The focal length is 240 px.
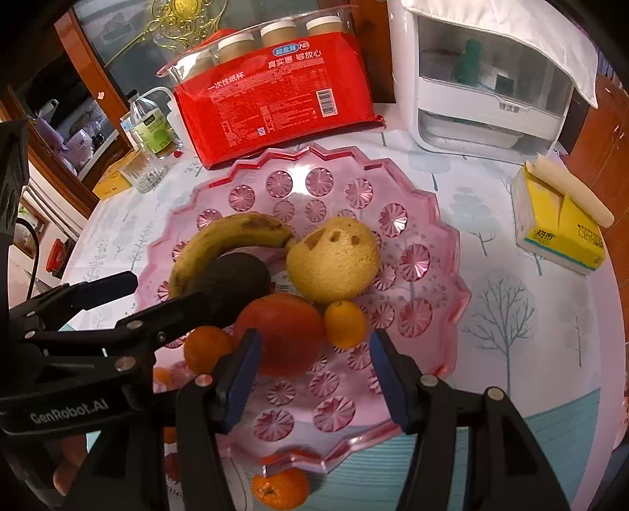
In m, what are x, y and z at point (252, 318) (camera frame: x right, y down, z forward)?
(-0.042, 0.032, 0.154)

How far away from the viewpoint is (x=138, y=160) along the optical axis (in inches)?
13.68

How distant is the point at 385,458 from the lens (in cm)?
14.5

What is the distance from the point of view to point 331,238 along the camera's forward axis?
162mm

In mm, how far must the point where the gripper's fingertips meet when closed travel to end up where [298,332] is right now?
24

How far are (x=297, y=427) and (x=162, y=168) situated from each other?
515 millimetres

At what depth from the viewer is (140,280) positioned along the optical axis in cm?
18.7

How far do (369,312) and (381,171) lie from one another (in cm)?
12.1

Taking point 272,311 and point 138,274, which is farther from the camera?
point 138,274

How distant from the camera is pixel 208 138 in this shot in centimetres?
29.6

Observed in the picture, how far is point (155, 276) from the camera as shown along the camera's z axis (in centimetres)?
19.8

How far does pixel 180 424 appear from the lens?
2.01 inches

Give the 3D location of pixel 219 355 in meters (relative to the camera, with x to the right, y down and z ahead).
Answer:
(-0.068, 0.060, 0.153)

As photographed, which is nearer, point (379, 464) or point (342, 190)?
point (379, 464)

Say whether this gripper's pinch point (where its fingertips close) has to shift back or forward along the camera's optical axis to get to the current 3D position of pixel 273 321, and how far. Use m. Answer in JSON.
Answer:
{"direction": "forward", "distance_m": 0.020}

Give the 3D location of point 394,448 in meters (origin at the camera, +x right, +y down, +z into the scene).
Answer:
(0.064, 0.145, 0.148)

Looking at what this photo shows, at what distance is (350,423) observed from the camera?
120mm

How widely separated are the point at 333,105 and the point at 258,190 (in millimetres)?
175

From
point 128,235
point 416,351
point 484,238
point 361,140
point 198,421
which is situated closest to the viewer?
point 198,421

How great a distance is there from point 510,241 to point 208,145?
42.4cm

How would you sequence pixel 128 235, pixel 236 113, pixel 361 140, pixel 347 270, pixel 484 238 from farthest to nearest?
pixel 128 235 → pixel 361 140 → pixel 236 113 → pixel 484 238 → pixel 347 270

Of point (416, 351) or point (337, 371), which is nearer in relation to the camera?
point (416, 351)

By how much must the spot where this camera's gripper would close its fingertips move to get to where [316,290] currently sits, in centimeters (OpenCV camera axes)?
(0.0, -2.2, 4.0)

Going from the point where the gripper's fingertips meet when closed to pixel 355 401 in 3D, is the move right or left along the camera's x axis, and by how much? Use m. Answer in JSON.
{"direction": "right", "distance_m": 0.025}

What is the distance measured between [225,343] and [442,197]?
0.879 feet

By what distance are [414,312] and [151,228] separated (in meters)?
0.394

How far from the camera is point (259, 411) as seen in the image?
14.8 cm
